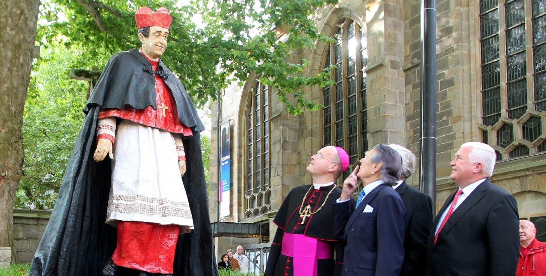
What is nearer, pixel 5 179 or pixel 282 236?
pixel 282 236

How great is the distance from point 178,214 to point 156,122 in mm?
772

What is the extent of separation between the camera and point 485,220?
410 centimetres

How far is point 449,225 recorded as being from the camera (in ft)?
14.0

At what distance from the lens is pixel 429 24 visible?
27.6 feet

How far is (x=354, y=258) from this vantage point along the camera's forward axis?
4.32 meters

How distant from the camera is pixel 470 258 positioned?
4082 mm

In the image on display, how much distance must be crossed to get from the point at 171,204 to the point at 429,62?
497 centimetres

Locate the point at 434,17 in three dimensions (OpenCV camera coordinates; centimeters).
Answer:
(221, -165, 839)

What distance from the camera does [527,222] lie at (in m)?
7.40

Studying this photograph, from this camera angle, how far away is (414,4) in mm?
20062

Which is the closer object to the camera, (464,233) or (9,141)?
(464,233)

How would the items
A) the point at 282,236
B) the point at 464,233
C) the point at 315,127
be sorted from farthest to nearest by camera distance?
the point at 315,127 → the point at 282,236 → the point at 464,233

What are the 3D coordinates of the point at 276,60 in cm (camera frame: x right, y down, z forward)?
(9, -216, 1706)

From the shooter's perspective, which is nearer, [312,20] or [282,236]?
[282,236]

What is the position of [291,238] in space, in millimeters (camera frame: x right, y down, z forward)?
(154, 846, 5156)

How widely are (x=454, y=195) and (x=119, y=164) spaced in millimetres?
2509

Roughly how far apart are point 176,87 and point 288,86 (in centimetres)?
1198

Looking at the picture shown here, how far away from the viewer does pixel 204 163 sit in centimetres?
4666

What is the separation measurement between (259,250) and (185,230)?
17.4m

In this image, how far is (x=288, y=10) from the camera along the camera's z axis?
1644 cm

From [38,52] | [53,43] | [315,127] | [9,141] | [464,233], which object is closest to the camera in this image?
[464,233]

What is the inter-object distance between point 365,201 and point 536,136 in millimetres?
12544
